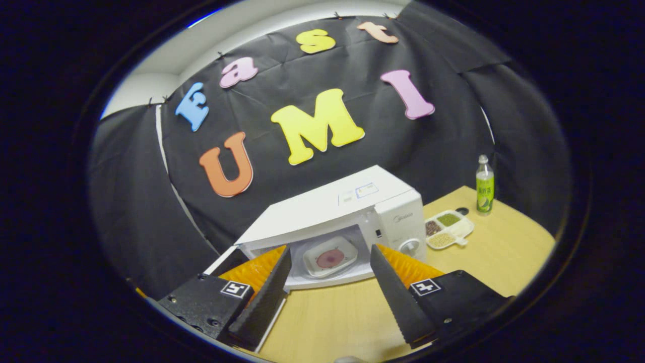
[request] What's the range from the camera to the spot at (x=316, y=260)?
[reply] About 0.430m from the camera.
[request] Answer this for the image: the spot at (x=269, y=265) closer to the camera than the spot at (x=377, y=251)? Write 1 for yes and 0 for no.
[reply] 1
[request] Depth of the spot at (x=256, y=176) from the viewer?
[reply] 0.685m from the camera.
